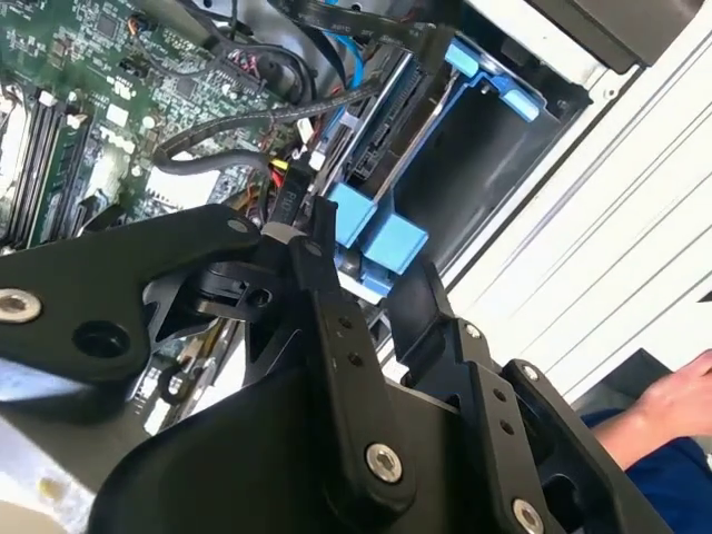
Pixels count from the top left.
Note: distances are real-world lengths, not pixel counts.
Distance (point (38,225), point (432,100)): 333 millimetres
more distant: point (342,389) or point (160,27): point (160,27)
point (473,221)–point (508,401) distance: 130 millimetres
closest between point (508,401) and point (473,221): point (508,401)
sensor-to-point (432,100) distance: 185 millimetres
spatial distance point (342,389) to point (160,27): 313 millimetres
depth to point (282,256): 112 millimetres
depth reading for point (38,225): 350 millimetres
